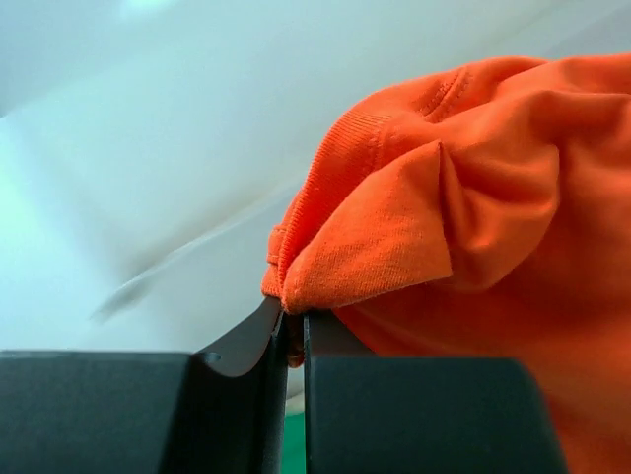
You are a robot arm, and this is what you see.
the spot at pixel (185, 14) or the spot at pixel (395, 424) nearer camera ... the spot at pixel (395, 424)
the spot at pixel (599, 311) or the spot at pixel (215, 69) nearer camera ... the spot at pixel (599, 311)
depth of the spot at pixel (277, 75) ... 62.0 centimeters
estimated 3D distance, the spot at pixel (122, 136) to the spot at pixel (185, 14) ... 22.8 centimeters
